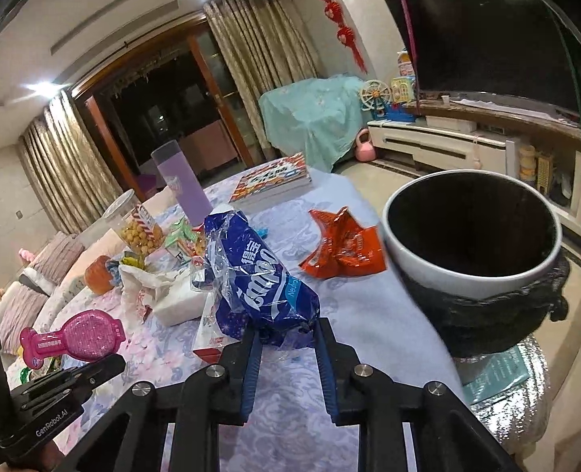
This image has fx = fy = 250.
Which object has the greater depth, the spot at pixel (453, 378) or the orange crumpled snack bag @ (341, 245)?
[A] the spot at pixel (453, 378)
[B] the orange crumpled snack bag @ (341, 245)
B
Estimate the true distance between the spot at pixel (253, 152) and the orange crumpled snack bag @ (341, 245).
[A] 0.849 m
[B] 1.523 m
[C] 2.732 m
C
In the actual world, the spot at pixel (318, 436) is how far from the spot at pixel (453, 378)?
[A] 0.196 m
[B] 0.096 m
B
what's the real distance the spot at pixel (277, 124) to the spot at pixel (335, 109)
[A] 2.925 m
[B] 0.282 m
[C] 0.615 m
[D] 1.341 m
C
Which is closer to where the photo was taken from, the spot at pixel (296, 74) or the spot at pixel (156, 291)?
[A] the spot at pixel (156, 291)
[B] the spot at pixel (296, 74)
A
Please compute the straight-line distance between the spot at pixel (156, 291) and the spot at pixel (296, 74).
[A] 1.668 m
[B] 2.776 m
B
Say which is more distant from the camera: the spot at pixel (253, 152) or the spot at pixel (318, 436).
[A] the spot at pixel (253, 152)
[B] the spot at pixel (318, 436)
A
Give me the range from the camera to the spot at pixel (277, 124).
[A] 2.132 m
[B] 2.991 m
[C] 4.198 m
[D] 5.890 m
A
